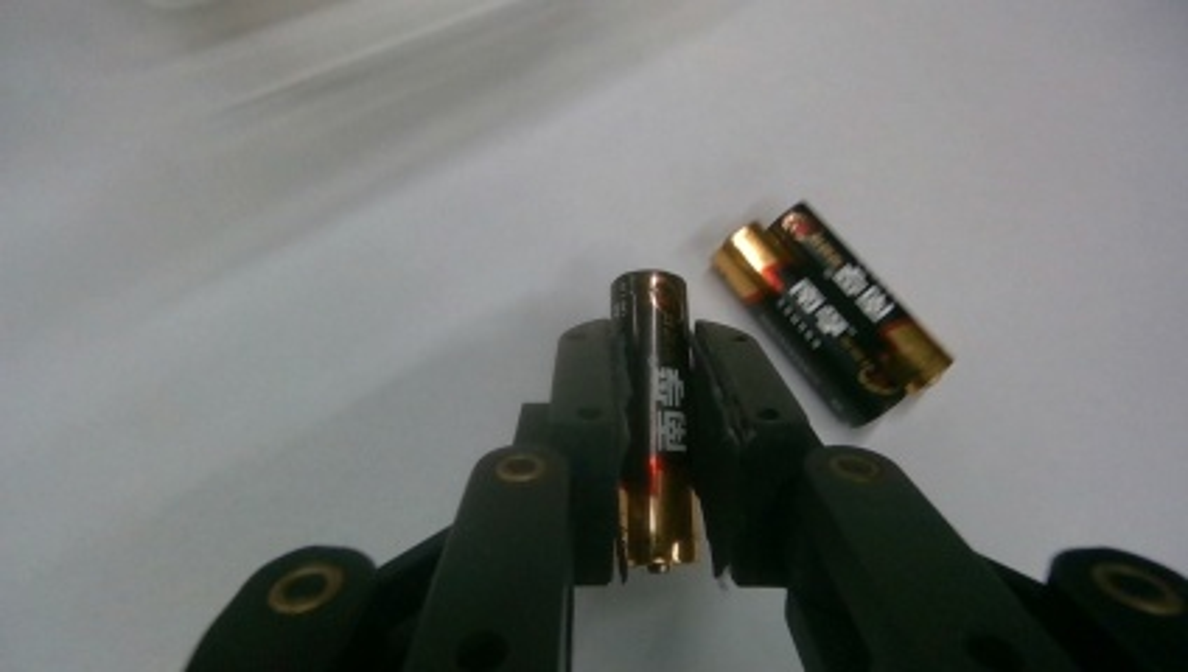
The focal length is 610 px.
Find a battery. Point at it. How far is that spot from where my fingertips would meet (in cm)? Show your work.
Where the fingertips would meet: pixel (645, 376), depth ~ 11.4 cm
Battery: pixel (648, 303), depth ~ 9.8 cm
Forward = object depth - fingertip depth = 9.8 - 11.4 = -1.6 cm
Right of the fingertips ~ -0.1 cm
Down from the fingertips ~ -1.3 cm
Total distance = sqrt(forward**2 + right**2 + down**2) = sqrt((-1.6)**2 + (-0.1)**2 + (-1.3)**2) = 2.1 cm
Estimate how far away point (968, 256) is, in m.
0.16
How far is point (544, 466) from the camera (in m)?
0.07
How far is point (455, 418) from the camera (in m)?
0.12
